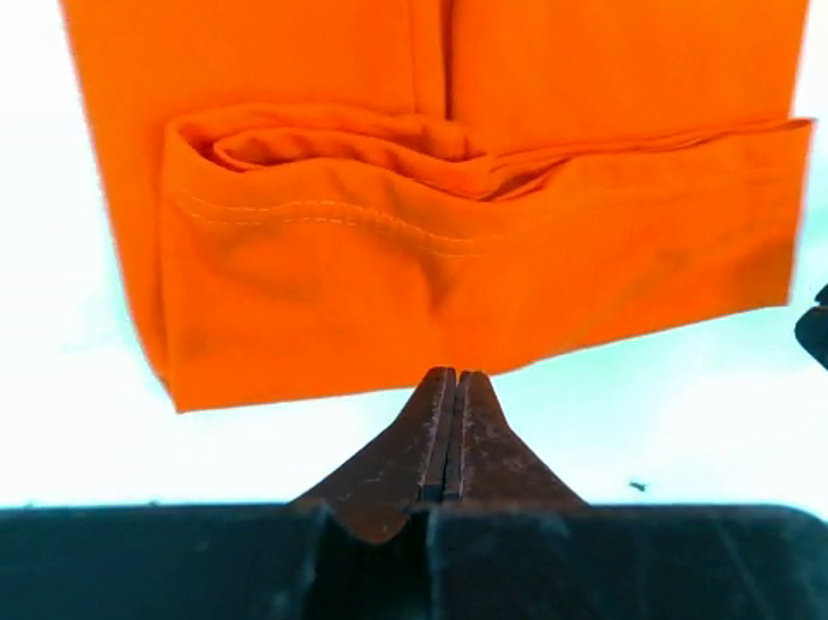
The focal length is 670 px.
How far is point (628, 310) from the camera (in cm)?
22.9
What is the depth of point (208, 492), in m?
0.202
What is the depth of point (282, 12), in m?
0.160
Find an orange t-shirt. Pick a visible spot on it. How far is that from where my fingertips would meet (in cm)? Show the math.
Where the fingertips would meet: pixel (458, 382), depth ≈ 14.9 cm
Orange t-shirt: pixel (414, 129), depth ≈ 17.6 cm
Forward = object depth - fingertip depth = 17.6 - 14.9 = 2.7 cm
Right of the fingertips ≈ -1.3 cm
Down from the fingertips ≈ -6.4 cm
Straight-line distance = √(forward² + right² + down²) = √(2.7² + (-1.3)² + (-6.4)²) = 7.1 cm
